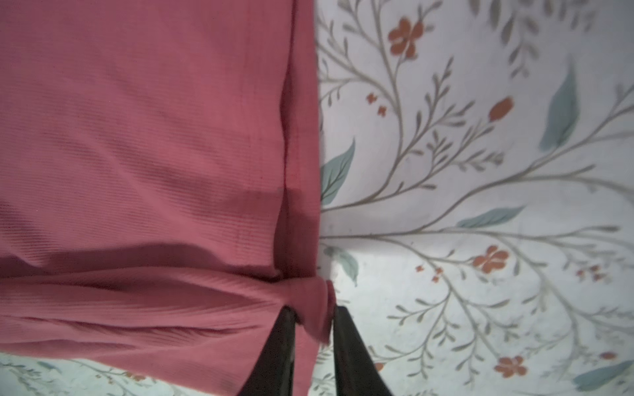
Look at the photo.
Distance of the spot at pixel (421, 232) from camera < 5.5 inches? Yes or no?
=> Yes
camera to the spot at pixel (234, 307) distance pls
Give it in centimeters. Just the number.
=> 11.5
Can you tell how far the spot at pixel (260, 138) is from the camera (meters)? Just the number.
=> 0.096
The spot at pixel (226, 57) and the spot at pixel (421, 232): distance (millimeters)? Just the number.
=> 114
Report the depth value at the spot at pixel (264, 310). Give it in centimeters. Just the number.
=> 11.4
